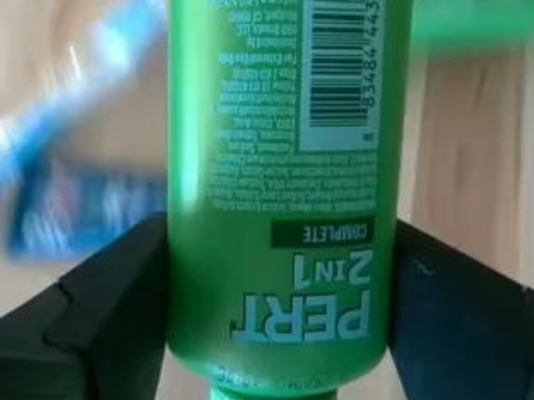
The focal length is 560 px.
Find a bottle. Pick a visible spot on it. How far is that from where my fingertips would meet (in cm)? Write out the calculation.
Where the fingertips would meet: at (274, 249), depth ~ 11.0 cm
Bottle: at (293, 134), depth ~ 7.9 cm
Forward = object depth - fingertip depth = 7.9 - 11.0 = -3.1 cm
Right of the fingertips ~ 0.0 cm
Down from the fingertips ~ -2.2 cm
Straight-line distance = sqrt(forward**2 + right**2 + down**2) = sqrt((-3.1)**2 + 0.0**2 + (-2.2)**2) = 3.8 cm
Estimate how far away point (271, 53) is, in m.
0.08
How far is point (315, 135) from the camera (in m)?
0.08
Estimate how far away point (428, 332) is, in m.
0.08
